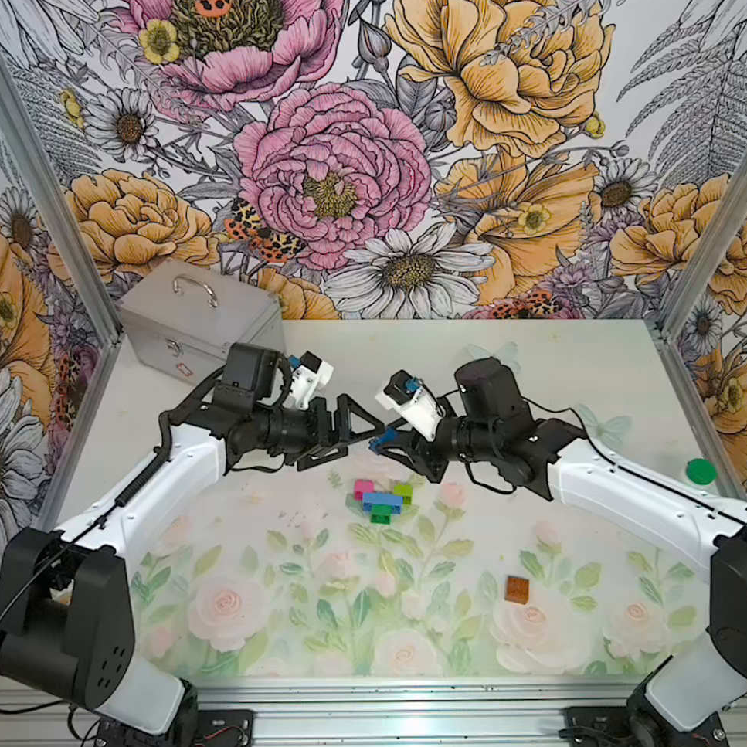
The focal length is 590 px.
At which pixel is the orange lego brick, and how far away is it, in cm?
(516, 589), 86.9 cm
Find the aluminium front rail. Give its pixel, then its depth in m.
(328, 735), 0.773 m
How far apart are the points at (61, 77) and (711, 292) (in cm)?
119.5
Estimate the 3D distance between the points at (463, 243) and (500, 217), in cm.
8.4
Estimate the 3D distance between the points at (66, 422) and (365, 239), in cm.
66.4
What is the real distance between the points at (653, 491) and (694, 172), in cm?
73.6
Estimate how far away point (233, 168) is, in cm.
100.2
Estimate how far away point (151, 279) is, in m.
1.086
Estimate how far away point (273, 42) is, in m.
0.853
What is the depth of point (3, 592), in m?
0.448
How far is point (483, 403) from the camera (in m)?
0.680
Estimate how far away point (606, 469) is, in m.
0.573
